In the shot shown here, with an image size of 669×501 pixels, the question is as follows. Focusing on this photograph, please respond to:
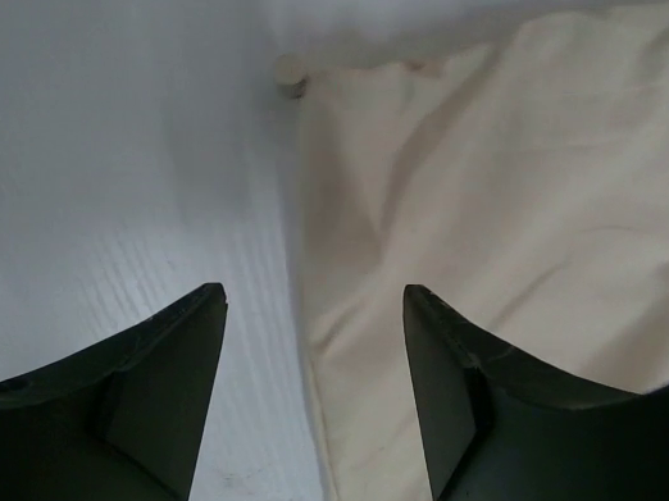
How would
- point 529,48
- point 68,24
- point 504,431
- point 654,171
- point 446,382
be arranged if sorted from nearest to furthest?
point 504,431 → point 446,382 → point 68,24 → point 529,48 → point 654,171

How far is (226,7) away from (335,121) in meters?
0.048

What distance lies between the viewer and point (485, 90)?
0.572 ft

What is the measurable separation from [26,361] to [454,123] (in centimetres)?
17.7

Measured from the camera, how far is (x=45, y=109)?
0.152 m

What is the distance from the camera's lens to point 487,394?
0.243ft

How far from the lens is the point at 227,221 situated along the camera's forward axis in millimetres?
176

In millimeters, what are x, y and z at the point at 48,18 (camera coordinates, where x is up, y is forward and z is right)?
(67, 142, -82)

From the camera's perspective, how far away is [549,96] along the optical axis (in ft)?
0.590

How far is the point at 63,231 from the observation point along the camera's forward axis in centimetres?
16.7

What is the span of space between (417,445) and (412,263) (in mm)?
97

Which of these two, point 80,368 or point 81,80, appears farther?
point 81,80

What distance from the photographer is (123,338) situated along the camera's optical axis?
10.0cm

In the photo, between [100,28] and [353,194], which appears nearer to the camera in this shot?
[100,28]

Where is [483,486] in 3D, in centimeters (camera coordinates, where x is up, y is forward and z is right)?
(-3.5, 7.5, 2.2)

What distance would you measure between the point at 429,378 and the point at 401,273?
0.287ft

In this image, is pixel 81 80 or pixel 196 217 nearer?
pixel 81 80

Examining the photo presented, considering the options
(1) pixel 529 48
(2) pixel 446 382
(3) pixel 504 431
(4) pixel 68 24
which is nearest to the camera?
(3) pixel 504 431

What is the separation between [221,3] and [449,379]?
4.94 inches

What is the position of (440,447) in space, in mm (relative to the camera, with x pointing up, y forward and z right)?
(-40, 103, 22)

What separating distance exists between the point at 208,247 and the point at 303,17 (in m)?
0.084

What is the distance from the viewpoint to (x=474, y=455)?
0.079 metres

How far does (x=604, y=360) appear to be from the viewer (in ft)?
0.787
